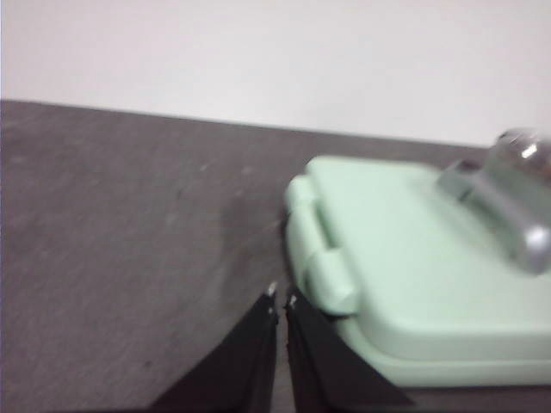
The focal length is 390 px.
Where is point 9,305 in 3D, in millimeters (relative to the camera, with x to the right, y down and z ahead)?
(-223, 81, 321)

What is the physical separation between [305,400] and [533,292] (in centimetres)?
27.6

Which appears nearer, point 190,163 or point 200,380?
point 200,380

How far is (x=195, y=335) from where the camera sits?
324mm

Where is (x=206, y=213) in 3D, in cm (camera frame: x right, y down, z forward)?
(-9.2, 0.9, 47.2)

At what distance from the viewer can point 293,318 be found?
98 millimetres

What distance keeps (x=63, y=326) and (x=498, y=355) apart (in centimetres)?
32.9

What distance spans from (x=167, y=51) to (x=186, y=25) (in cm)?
5.4

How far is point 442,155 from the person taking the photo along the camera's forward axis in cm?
74.8

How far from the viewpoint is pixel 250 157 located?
620 mm

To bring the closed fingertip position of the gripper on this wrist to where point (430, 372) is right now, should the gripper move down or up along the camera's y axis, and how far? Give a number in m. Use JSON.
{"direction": "down", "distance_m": 0.087}

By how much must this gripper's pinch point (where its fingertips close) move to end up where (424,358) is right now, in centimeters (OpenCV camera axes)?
(9.6, 7.4, 14.5)

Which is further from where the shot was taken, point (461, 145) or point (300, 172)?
point (461, 145)

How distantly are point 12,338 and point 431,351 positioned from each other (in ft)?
1.007

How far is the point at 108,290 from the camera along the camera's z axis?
35.0 centimetres

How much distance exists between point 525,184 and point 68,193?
1.607 ft

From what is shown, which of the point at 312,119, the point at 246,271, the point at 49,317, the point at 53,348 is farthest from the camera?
the point at 312,119

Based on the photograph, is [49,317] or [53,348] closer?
[53,348]

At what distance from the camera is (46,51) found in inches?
25.01

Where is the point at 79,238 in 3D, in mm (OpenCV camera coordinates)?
(-207, 33, 402)

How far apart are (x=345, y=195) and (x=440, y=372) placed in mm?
173

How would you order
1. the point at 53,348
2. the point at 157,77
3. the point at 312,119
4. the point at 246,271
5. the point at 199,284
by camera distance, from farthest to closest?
the point at 312,119 > the point at 157,77 > the point at 246,271 > the point at 199,284 > the point at 53,348

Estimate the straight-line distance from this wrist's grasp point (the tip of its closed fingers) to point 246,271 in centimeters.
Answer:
28.0

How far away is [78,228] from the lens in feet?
1.359

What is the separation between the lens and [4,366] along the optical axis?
0.278 m

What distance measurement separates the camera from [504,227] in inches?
12.96

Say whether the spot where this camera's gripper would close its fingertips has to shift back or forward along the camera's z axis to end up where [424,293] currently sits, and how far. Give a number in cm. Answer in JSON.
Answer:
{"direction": "forward", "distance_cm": 15.5}
